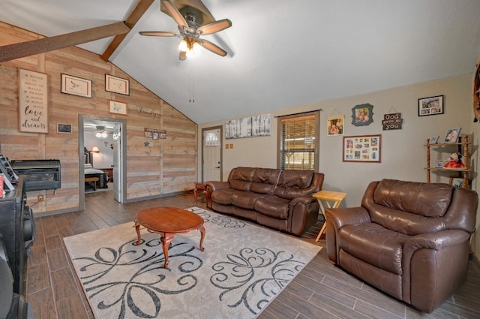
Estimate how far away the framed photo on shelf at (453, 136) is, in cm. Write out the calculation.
Edges: (443, 141), (461, 127)
Real span ≈ 28.9 cm
Span in pixels = sqrt((461 - 443)^2 + (141 - 127)^2) = 23 px
Focal length ≈ 200 px
Depth = focal length * real span / span in pixels = 200 * 28.9 / 23 = 251.3 cm
